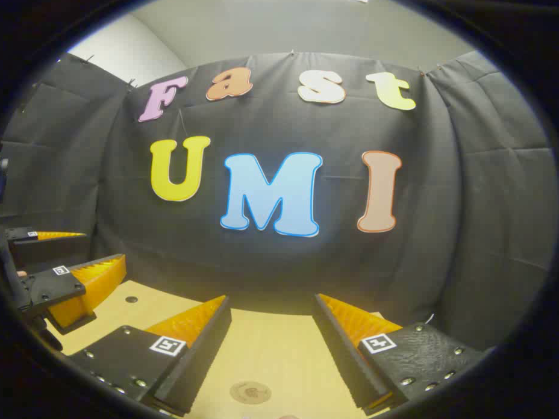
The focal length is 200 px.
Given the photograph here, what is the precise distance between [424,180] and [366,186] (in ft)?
0.833

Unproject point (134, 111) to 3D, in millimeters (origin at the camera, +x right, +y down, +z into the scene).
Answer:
(-774, -650, 740)

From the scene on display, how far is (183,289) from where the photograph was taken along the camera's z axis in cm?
69.6

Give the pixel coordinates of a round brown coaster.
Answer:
[249,392]

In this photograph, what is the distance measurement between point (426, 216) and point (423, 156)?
0.818 feet

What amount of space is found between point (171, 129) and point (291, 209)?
25.82 inches

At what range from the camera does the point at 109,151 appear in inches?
28.68

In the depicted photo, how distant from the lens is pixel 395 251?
0.579 m

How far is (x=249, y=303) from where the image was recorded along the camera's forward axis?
2.094 ft

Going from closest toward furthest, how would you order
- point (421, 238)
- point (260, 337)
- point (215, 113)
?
point (260, 337)
point (421, 238)
point (215, 113)

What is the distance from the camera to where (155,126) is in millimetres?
727

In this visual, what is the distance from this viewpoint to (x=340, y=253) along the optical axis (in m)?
0.590

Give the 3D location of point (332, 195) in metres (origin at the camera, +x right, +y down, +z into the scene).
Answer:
(0.160, -0.051, 0.588)

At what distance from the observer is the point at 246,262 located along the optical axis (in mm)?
633

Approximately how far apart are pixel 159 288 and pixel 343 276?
79.0 cm

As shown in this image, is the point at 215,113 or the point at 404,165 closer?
the point at 404,165

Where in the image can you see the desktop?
[273,347]

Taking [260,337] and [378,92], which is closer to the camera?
[260,337]

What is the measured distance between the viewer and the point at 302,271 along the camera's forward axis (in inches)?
23.92
